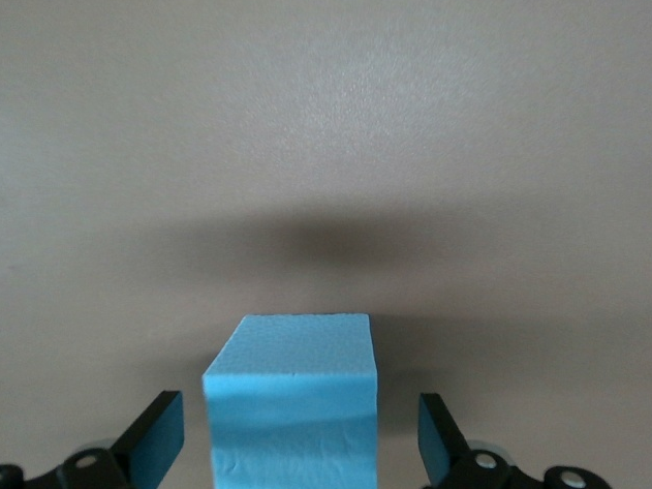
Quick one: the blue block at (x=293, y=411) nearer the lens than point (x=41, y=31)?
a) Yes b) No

a)

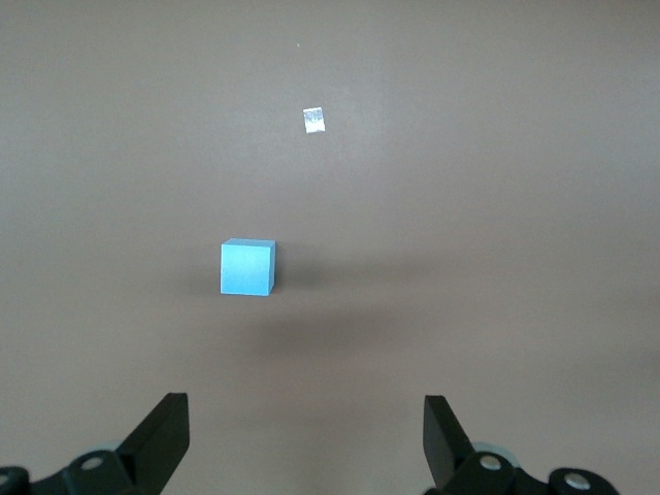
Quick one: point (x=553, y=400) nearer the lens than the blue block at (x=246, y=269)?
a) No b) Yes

a)

